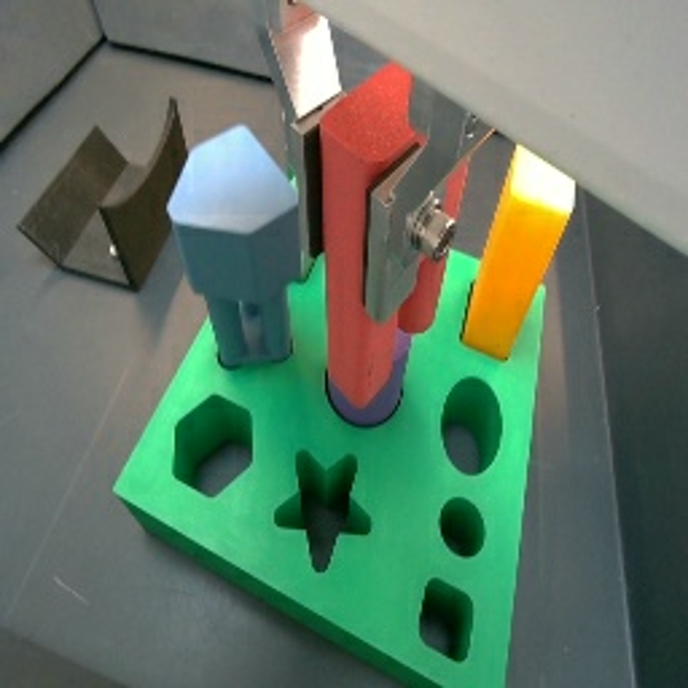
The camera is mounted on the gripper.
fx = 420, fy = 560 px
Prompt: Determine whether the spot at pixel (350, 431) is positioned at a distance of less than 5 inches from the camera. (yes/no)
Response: no

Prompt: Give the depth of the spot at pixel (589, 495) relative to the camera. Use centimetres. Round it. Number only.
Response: 30

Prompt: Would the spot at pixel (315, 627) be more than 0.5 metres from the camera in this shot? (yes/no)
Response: no

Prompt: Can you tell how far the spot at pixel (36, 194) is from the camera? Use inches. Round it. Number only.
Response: 17

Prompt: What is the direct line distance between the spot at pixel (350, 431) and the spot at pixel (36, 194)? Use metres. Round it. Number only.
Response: 0.40

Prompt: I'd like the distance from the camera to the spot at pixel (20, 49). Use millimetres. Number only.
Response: 495

